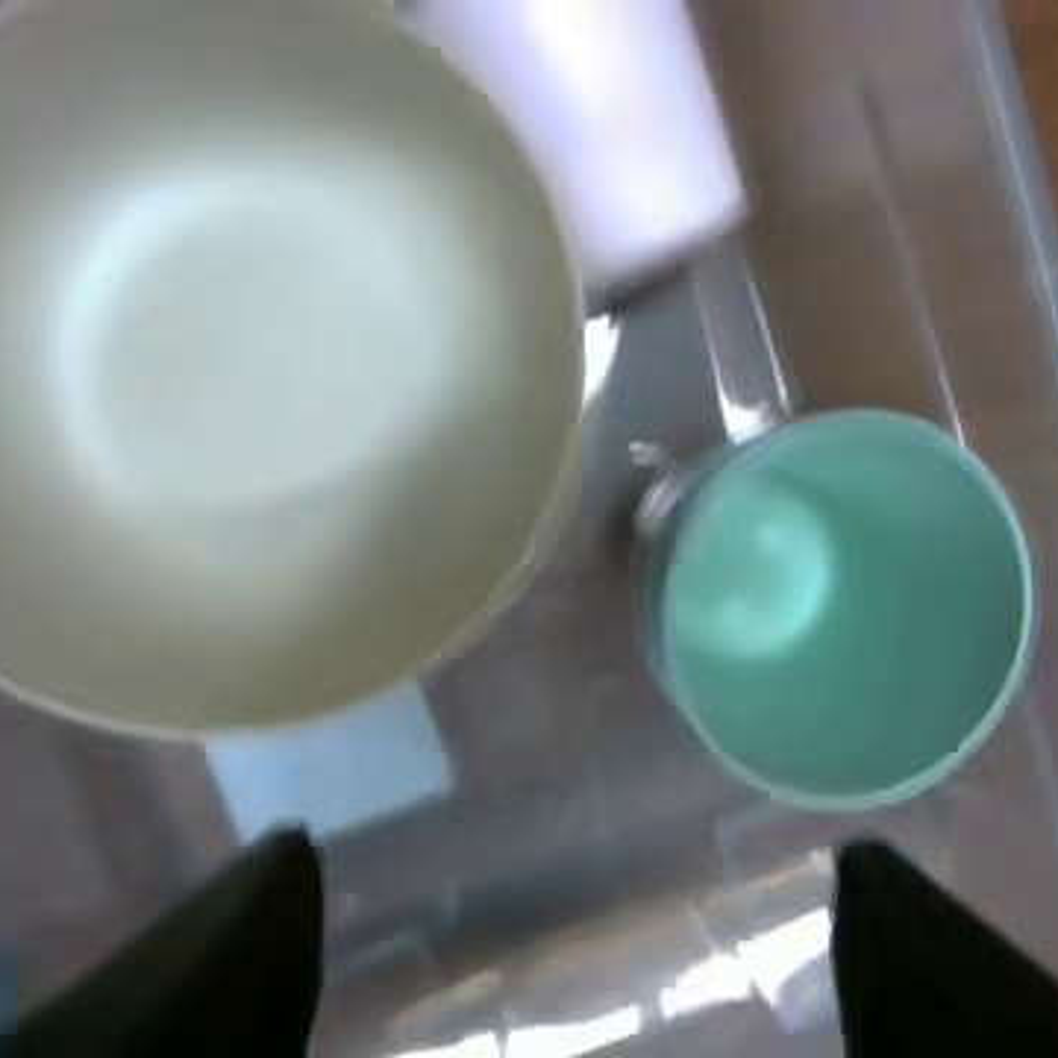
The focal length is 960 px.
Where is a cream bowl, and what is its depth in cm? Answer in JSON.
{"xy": [186, 351], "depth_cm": 26.6}
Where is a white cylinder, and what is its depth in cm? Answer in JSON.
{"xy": [598, 119], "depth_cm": 23.1}
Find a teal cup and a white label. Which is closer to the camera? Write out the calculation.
Teal cup: pixel (847, 601), depth ≈ 27.3 cm
White label: pixel (324, 780), depth ≈ 30.9 cm
Depths: 27.3 < 30.9
Answer: teal cup
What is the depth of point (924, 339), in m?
0.312
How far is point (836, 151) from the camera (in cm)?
30.5
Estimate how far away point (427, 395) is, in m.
0.273
